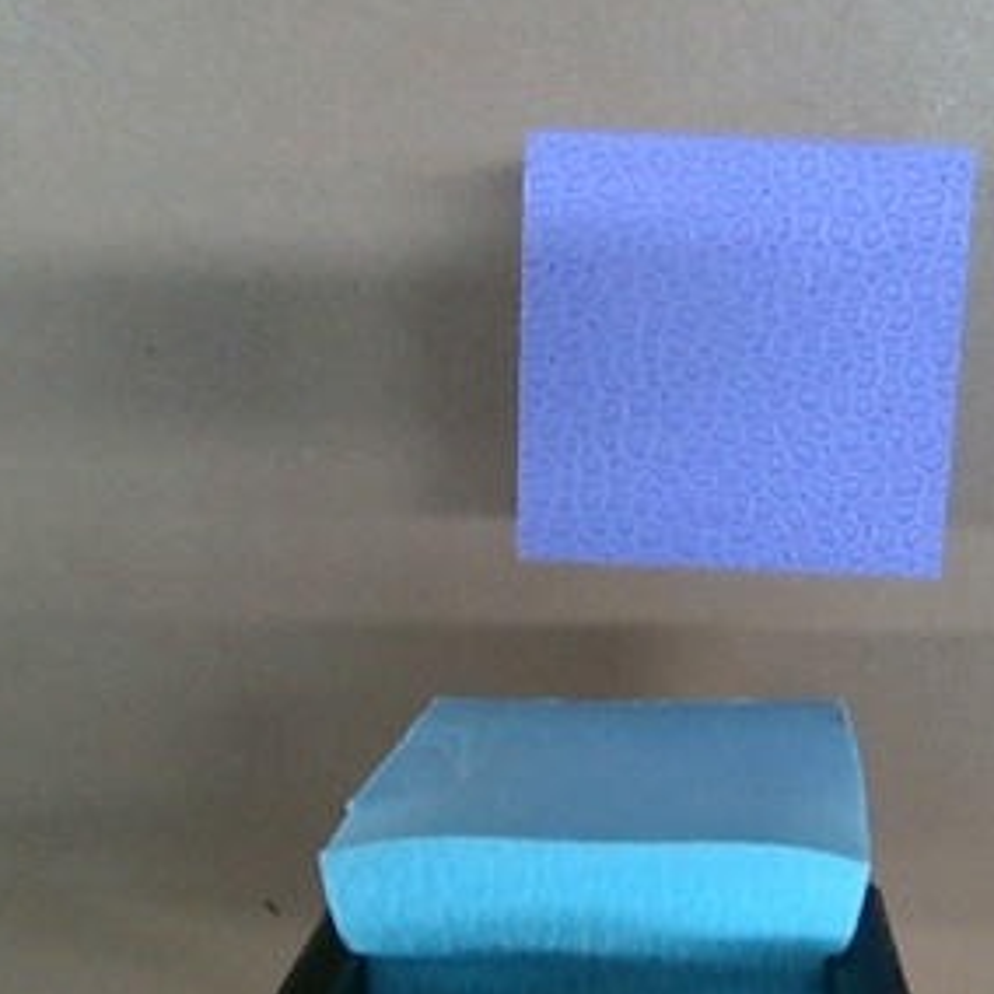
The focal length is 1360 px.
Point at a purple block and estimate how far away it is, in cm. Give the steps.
Pixel: (740, 337)
Edges: (523, 346), (957, 362)
Apparent size = sqrt((957 - 523)^2 + (362 - 346)^2) = 434 px
Physical size ≈ 5.7 cm
Depth = focal length * physical size / apparent size = 1360 * 5.7 / 434 = 17.9 cm
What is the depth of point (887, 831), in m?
0.26
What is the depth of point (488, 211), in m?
0.23
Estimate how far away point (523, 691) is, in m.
0.25
